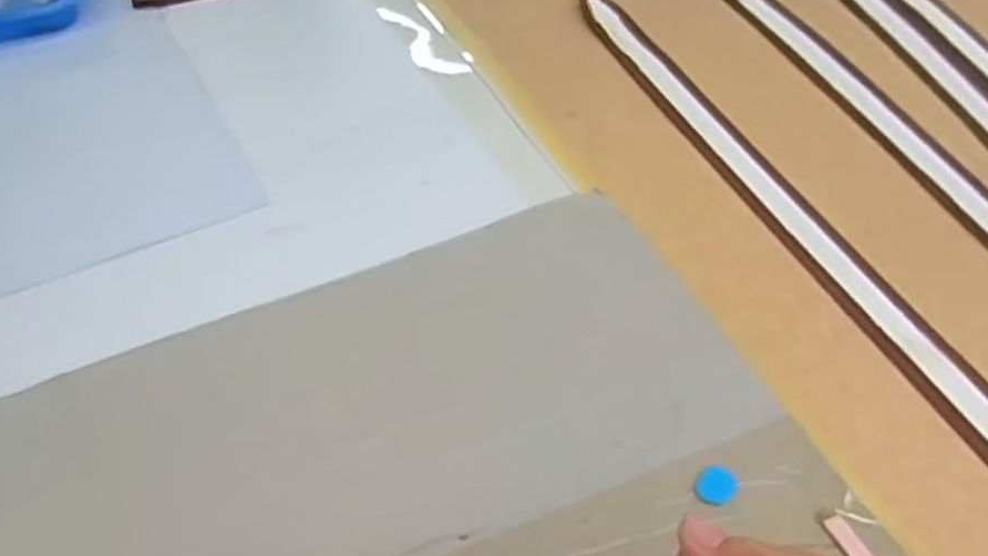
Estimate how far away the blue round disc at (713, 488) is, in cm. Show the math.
Opposite edges: (693, 485), (740, 485)
Real size ≈ 2.3 cm
Size in the image = 740 − 693 = 47 px
Focal length ≈ 780 px
Depth = focal length × real size ÷ size in the image = 780 × 2.3 ÷ 47 = 38.2 cm
